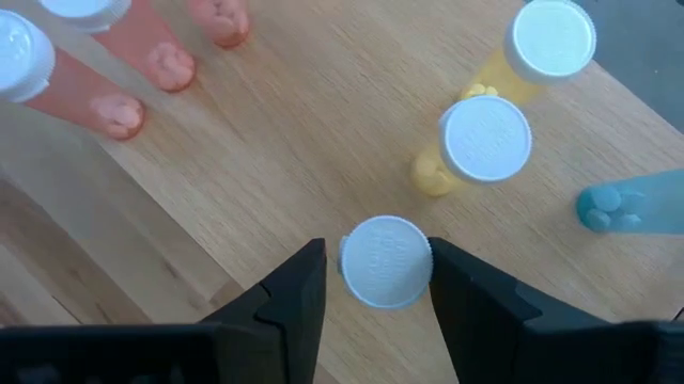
For someone facing the lens head-on, which arm, right or left, could reach the bottle located at <48, 81> without crossing their body?
right
After a left-right flip of the picture, where would the white cap located at <386, 254> sit relative to the bottle located at <48, 81>: left or right?
left
If the photo were rotated 90 degrees clockwise, which would be further right: the white cap located at <386, 254> or the bottle located at <48, 81>?
the bottle
